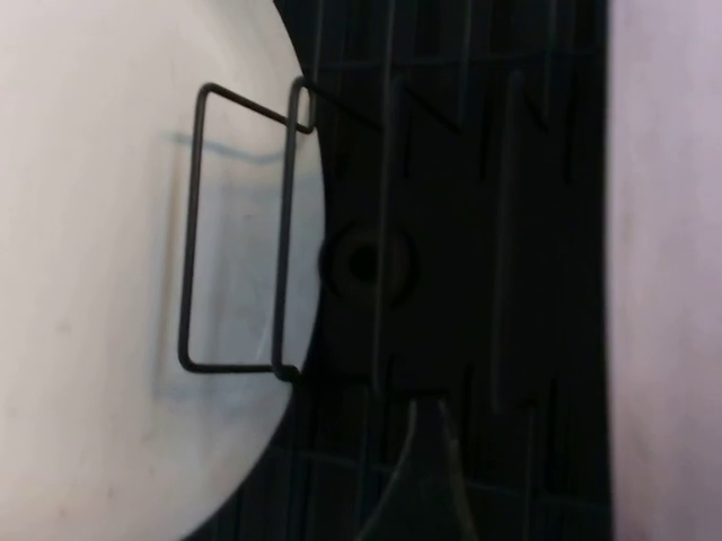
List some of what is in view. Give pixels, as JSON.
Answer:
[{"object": "pink plate", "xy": [666, 272]}, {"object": "cream plate", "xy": [102, 283]}]

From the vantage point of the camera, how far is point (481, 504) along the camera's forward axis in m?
0.254

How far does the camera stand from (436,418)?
0.342ft

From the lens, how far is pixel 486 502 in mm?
253
